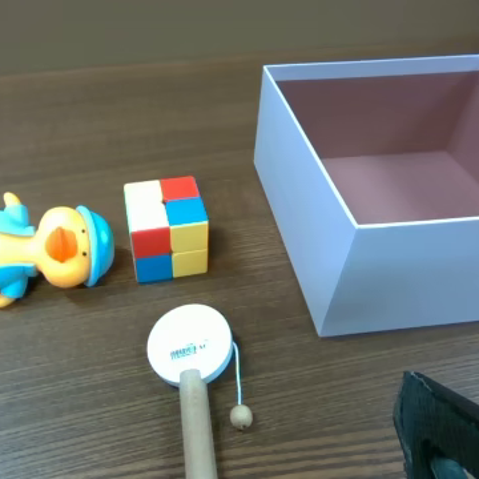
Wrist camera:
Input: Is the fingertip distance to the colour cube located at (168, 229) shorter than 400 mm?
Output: yes
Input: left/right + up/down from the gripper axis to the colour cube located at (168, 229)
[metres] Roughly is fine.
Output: The sideways and vertical offset from the gripper's axis to the colour cube located at (168, 229) is 0.01 m to the left and 0.04 m down.
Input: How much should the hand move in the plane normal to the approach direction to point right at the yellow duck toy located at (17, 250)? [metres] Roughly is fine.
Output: It's 0.11 m to the left and 0.05 m down in the gripper's frame.
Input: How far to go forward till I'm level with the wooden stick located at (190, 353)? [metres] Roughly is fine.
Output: Estimated 0.12 m.
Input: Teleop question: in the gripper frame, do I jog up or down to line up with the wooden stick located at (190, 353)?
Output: In the tool frame, pointing straight at the wooden stick located at (190, 353) requires the gripper to move down.
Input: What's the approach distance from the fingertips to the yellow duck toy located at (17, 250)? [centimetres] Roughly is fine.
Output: Something like 17 cm.
